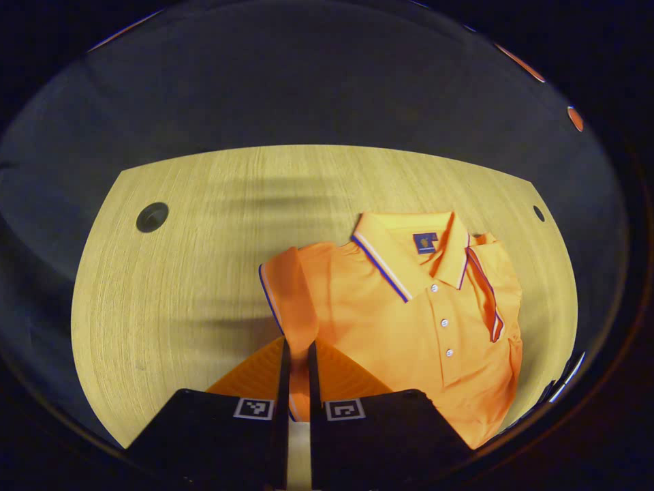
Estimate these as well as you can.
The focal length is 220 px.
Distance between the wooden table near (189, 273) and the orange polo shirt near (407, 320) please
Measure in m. 0.256
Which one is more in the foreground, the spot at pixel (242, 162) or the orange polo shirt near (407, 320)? orange polo shirt near (407, 320)
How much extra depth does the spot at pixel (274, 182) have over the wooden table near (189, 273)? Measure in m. 0.084
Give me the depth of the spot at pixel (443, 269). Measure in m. 0.248
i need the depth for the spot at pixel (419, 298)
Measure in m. 0.232
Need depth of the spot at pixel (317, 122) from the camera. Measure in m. 0.300
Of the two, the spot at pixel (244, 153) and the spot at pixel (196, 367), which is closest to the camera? spot at pixel (196, 367)
